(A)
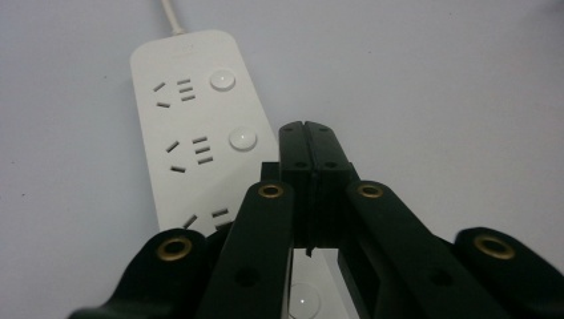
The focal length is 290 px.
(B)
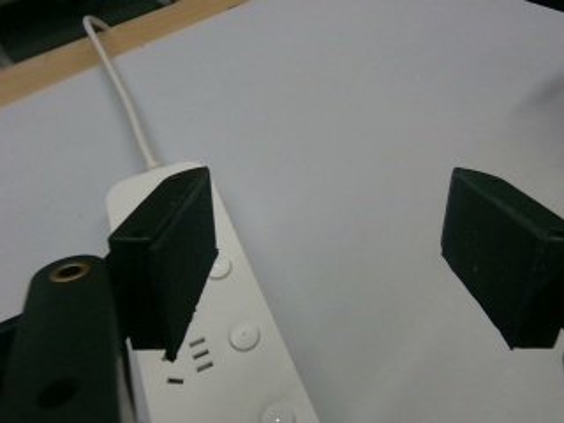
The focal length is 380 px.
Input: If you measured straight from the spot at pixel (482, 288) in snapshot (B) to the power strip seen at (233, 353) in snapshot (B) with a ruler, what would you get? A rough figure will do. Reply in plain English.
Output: My estimate is 13 centimeters.
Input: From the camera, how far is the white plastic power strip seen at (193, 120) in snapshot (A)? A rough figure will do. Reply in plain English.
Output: About 16 centimeters from the camera.
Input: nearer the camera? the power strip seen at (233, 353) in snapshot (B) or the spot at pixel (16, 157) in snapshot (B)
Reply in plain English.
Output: The closer one is the power strip seen at (233, 353) in snapshot (B).
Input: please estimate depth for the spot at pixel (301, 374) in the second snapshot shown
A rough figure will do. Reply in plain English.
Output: The spot at pixel (301, 374) in the second snapshot shown sits about 21 centimeters away.
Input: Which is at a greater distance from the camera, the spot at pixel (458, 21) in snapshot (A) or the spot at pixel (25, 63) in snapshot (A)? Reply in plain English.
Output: I'd go with the spot at pixel (458, 21) in snapshot (A).
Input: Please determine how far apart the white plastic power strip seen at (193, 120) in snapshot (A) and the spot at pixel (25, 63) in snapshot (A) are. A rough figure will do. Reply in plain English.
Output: ~16 centimeters
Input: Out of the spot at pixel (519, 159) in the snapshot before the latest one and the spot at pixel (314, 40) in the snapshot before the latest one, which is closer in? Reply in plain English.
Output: Should be the spot at pixel (519, 159) in the snapshot before the latest one.
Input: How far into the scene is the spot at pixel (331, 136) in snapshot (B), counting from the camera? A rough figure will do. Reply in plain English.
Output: Depth: 33 centimeters.
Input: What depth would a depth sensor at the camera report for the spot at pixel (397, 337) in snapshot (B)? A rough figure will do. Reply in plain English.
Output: Roughly 22 centimeters from the viewpoint.
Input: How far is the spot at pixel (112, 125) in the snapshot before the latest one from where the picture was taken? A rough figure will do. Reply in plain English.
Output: It's roughly 19 centimeters from the lens.
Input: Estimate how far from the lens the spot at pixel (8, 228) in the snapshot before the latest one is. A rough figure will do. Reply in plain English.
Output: Its depth is about 16 centimeters.
